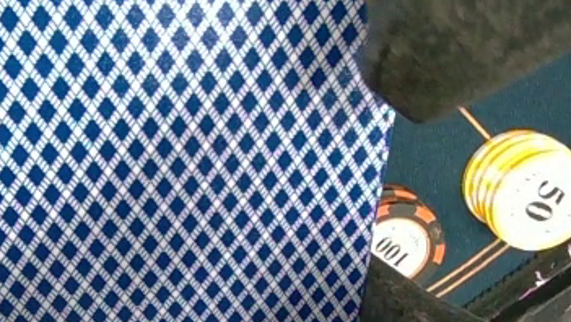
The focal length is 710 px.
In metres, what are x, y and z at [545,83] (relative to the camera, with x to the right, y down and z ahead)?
(0.095, -0.029, 0.276)

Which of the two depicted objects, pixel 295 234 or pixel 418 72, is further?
pixel 295 234

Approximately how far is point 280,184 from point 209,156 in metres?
0.012

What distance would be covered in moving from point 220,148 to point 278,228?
0.017 metres

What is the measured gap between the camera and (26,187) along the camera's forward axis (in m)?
0.095

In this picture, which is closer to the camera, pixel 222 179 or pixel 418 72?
pixel 418 72

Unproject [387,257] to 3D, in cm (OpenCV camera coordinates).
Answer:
(3.8, 3.7, 27.5)

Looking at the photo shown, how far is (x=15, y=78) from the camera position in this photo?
0.292 ft

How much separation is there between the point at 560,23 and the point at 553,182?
0.215 meters

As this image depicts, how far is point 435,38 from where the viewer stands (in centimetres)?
7.0

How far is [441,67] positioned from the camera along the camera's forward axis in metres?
0.074

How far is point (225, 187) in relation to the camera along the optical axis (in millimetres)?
103

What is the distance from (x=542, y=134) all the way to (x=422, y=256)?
6.6cm

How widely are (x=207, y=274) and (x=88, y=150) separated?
0.089ft

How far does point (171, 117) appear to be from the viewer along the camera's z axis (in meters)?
0.097

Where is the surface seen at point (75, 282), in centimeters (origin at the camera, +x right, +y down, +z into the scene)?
(-3.2, 1.8, 10.3)

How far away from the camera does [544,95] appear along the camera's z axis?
27.8 cm

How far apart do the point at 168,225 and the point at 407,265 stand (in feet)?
0.615

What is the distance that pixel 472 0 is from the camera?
0.067 m

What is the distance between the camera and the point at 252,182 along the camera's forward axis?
10.4cm

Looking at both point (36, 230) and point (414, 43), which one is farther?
point (36, 230)
